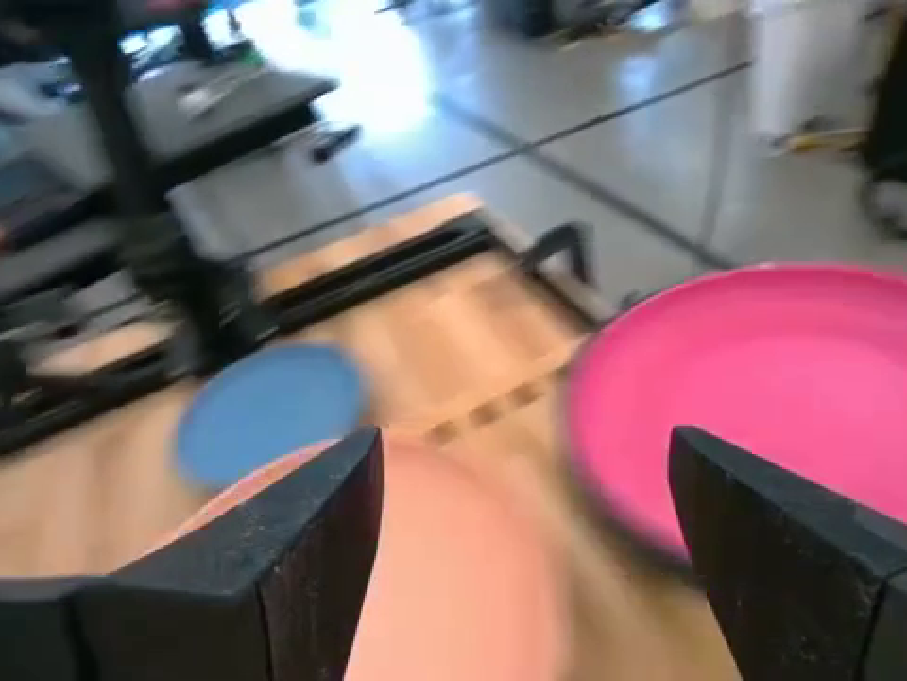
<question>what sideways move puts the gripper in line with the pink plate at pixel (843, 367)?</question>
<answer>Approximately 173 mm right.</answer>
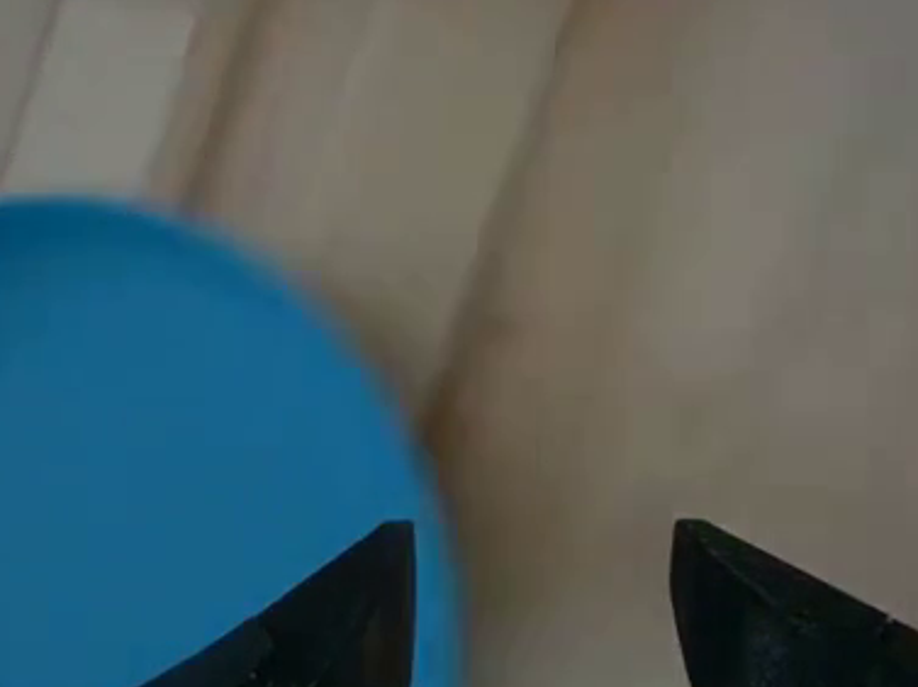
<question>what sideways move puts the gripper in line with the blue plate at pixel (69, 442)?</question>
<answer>Approximately 118 mm left.</answer>
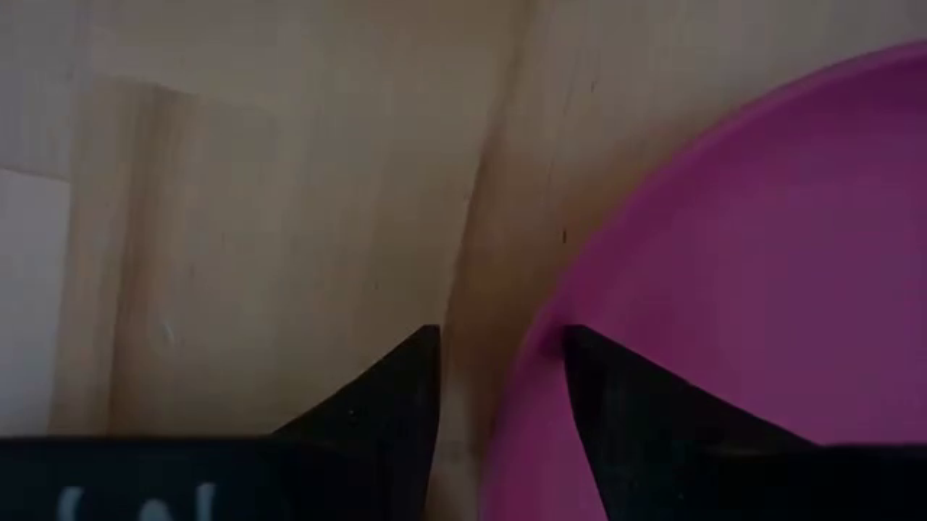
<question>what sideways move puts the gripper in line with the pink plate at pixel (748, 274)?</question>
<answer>Approximately 57 mm right.</answer>
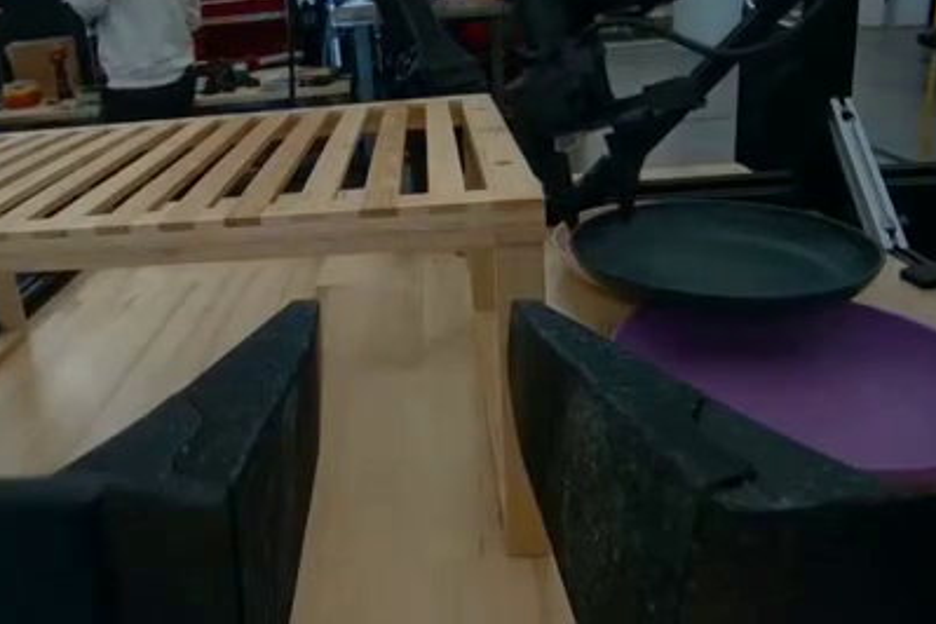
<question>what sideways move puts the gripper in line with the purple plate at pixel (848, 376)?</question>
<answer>Approximately 274 mm right.</answer>
